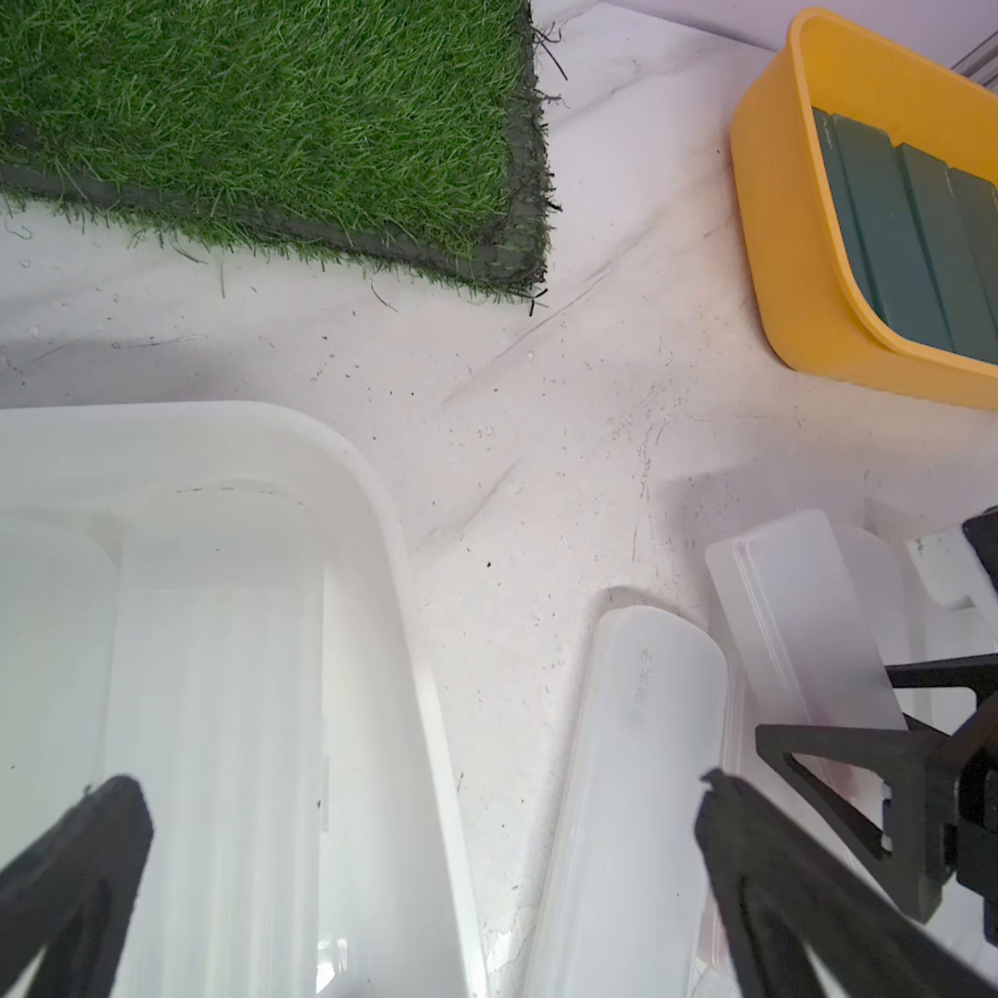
Horizontally, the white storage box at (382, 519) is offset from the gripper to the left.
The gripper's remaining advance to be level with the white storage box at (382, 519) is 11 cm.
